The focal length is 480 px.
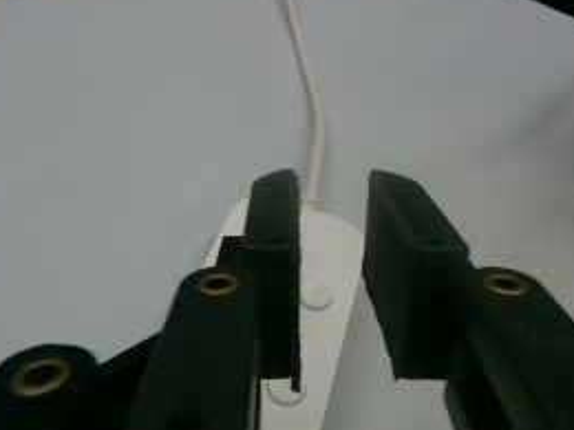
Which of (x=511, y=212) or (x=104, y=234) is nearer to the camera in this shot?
(x=104, y=234)

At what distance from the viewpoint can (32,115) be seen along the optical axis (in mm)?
310

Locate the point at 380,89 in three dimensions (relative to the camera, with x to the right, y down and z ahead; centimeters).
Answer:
(7.1, -9.4, 36.2)

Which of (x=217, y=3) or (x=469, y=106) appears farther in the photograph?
(x=217, y=3)

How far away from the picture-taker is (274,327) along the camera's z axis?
8.4 cm

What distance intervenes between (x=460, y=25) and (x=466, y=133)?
0.153 meters

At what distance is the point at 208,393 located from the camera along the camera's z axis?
5.5 cm

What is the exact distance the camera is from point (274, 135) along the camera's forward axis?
1.044ft

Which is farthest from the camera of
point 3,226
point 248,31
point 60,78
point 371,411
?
point 248,31

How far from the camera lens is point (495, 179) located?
0.310 metres

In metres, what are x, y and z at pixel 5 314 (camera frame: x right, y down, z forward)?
(-0.131, 0.046, 0.222)

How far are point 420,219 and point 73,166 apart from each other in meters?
0.250

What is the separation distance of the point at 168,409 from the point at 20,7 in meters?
0.431

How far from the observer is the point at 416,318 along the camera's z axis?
0.082 meters

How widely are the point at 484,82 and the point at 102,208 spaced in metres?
0.300

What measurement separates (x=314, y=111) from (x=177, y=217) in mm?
124

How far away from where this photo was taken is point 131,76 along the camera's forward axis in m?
0.345

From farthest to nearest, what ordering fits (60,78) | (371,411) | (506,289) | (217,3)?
(217,3)
(60,78)
(371,411)
(506,289)

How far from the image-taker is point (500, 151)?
329 millimetres

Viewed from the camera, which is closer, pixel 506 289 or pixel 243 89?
pixel 506 289

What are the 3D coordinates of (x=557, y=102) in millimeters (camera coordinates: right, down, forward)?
(213, -88, 373)

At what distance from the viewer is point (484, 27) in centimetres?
43.6

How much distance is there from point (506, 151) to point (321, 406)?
23.7 cm
